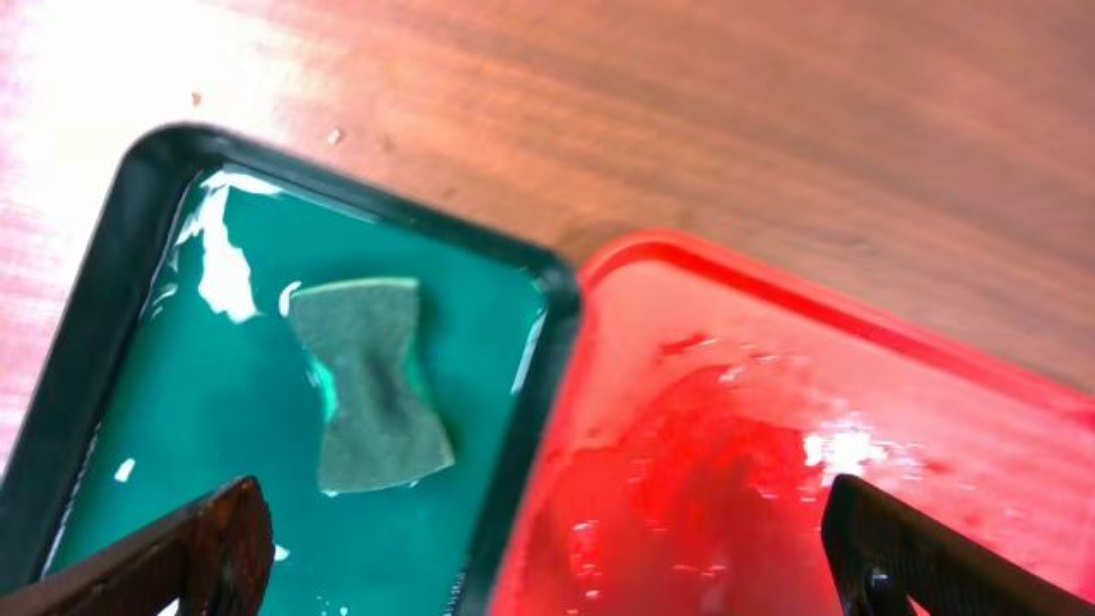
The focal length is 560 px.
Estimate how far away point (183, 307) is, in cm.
23.7
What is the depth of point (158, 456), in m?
0.236
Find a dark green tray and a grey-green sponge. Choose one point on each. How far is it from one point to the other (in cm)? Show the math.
Dark green tray: pixel (103, 343), depth ~ 21.9 cm
Grey-green sponge: pixel (370, 385), depth ~ 23.2 cm
Difference across the image ~ 10.5 cm
Depth difference = 23.2 - 21.9 = 1.3 cm
Distance = sqrt(difference across the image**2 + depth difference**2) = sqrt(10.5**2 + 1.3**2) = 10.6 cm
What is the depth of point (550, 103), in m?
0.277
